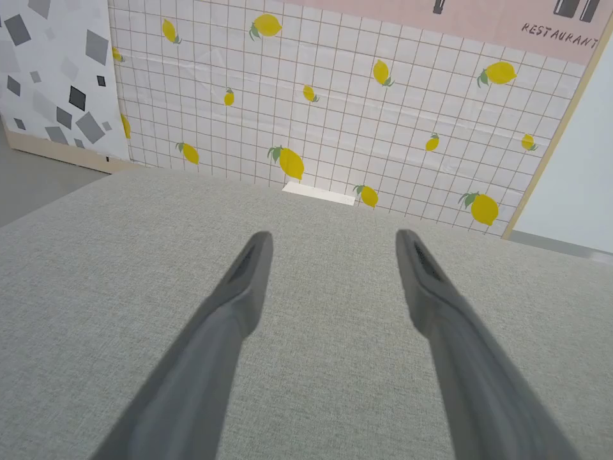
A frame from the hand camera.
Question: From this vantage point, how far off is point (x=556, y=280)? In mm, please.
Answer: 337

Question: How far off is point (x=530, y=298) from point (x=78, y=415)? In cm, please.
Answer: 37.3

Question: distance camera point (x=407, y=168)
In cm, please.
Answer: 83.5

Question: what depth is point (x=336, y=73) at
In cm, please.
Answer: 76.3

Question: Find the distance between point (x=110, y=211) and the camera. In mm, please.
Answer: 352

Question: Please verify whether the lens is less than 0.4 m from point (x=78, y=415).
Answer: Yes.

